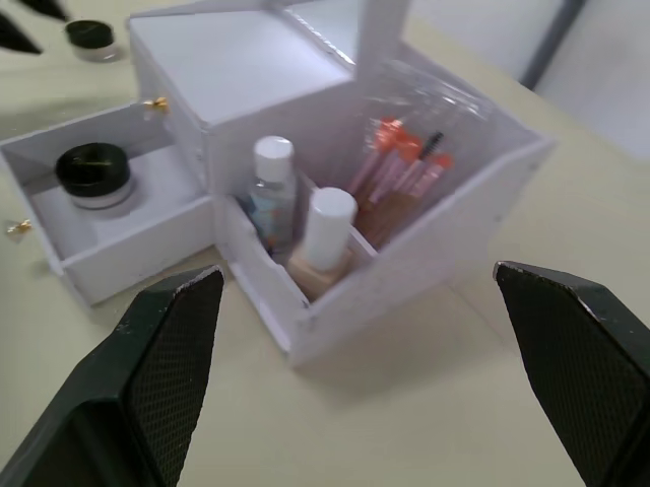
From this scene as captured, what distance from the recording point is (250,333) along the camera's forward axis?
286 mm

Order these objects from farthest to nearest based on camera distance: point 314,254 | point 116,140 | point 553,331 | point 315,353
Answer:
1. point 116,140
2. point 315,353
3. point 314,254
4. point 553,331

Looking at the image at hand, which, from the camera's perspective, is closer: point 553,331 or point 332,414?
point 553,331

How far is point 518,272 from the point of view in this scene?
0.093 m

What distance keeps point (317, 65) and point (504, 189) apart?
163 mm

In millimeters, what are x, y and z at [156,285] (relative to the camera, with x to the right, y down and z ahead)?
(-32, 9, 77)

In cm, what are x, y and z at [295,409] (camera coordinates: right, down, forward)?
(-1.9, 10.9, 25.7)

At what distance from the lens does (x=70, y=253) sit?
29.7cm

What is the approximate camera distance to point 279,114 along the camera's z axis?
257 mm

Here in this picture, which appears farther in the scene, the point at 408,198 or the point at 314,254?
the point at 408,198

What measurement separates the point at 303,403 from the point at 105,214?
212 mm

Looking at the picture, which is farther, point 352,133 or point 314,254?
point 352,133

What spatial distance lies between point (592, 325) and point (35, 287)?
1.092 feet

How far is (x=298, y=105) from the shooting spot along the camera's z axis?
0.855 feet

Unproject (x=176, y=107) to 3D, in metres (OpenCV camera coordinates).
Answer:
(-0.100, -0.090, 0.268)

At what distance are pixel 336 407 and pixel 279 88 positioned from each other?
217 mm

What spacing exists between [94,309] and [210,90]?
0.563 feet

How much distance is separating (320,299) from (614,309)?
16.7 cm

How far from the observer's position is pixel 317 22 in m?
0.344

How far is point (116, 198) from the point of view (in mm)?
315

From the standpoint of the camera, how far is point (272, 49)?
12.23 inches

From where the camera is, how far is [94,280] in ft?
0.858

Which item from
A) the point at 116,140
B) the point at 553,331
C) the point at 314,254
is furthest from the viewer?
the point at 116,140
